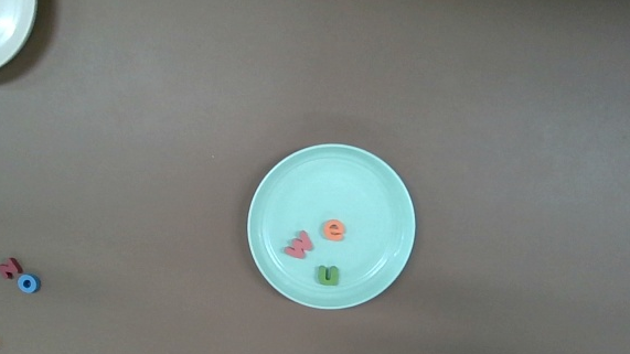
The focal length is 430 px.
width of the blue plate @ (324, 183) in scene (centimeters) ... 20
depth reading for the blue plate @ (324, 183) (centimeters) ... 52
